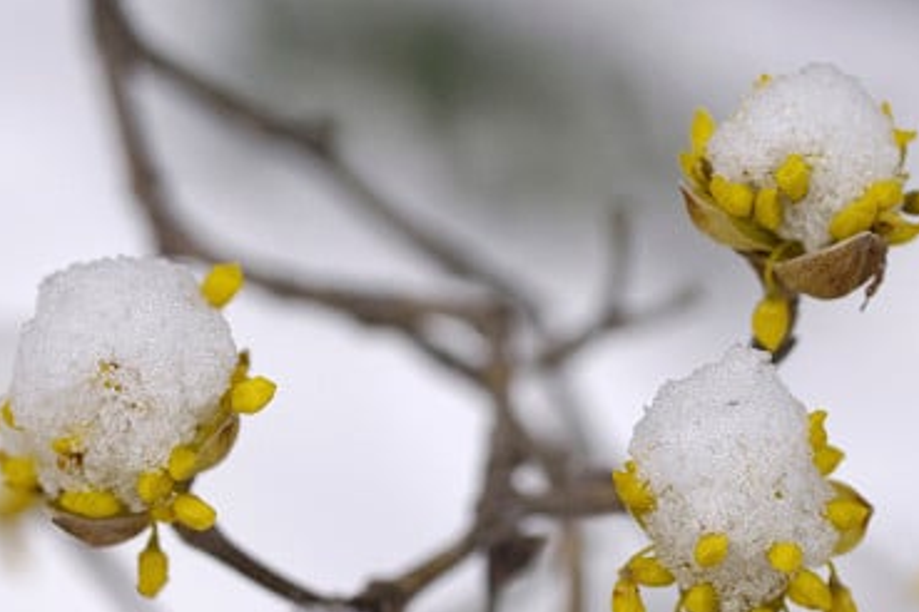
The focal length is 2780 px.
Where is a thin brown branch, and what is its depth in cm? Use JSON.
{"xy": [337, 170], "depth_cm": 18.6}
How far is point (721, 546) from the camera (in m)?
0.128
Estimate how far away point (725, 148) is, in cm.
13.6
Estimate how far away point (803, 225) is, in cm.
13.6
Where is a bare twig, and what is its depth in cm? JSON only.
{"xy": [247, 563], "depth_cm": 13.7}
